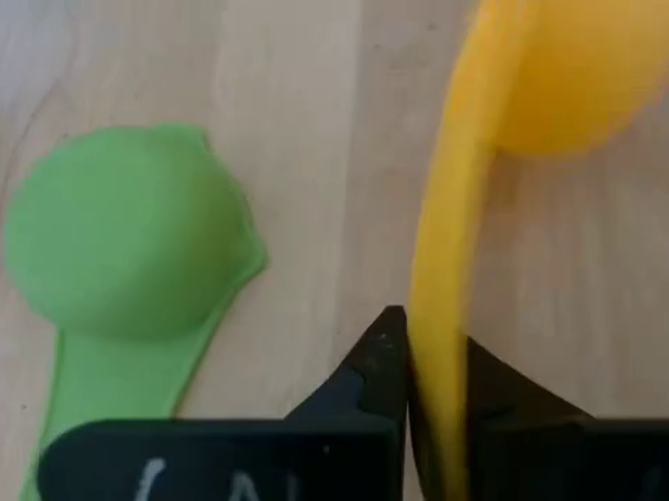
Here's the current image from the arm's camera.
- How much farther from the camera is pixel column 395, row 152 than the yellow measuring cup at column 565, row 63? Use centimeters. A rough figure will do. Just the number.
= 4
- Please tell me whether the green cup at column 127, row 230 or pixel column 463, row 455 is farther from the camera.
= green cup at column 127, row 230
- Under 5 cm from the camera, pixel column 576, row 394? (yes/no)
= no
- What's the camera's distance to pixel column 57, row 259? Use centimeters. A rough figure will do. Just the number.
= 11
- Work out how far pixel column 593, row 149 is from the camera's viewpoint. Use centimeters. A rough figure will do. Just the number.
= 12
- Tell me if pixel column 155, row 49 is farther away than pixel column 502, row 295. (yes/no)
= yes
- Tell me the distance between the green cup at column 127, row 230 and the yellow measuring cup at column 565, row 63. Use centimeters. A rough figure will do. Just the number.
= 10
